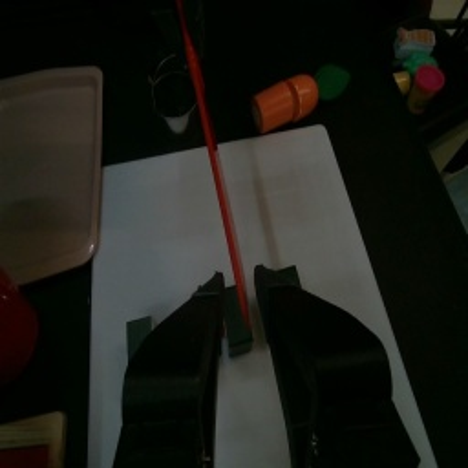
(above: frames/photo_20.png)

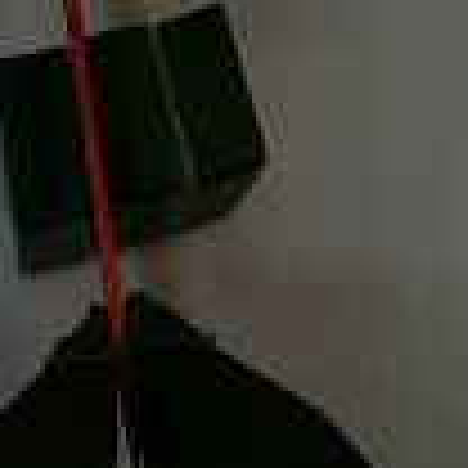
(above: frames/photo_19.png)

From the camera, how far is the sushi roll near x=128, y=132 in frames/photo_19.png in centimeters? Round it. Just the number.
17
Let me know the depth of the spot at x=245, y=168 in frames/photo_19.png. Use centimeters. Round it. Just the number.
18
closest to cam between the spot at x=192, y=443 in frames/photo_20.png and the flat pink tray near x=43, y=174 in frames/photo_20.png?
spot at x=192, y=443 in frames/photo_20.png
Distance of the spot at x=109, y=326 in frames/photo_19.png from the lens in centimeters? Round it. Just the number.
12
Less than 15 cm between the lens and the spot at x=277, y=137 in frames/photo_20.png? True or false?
False
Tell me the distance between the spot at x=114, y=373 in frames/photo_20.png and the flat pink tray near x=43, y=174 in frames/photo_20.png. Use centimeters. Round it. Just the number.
19
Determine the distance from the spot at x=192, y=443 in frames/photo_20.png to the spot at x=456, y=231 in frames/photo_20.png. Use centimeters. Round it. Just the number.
30
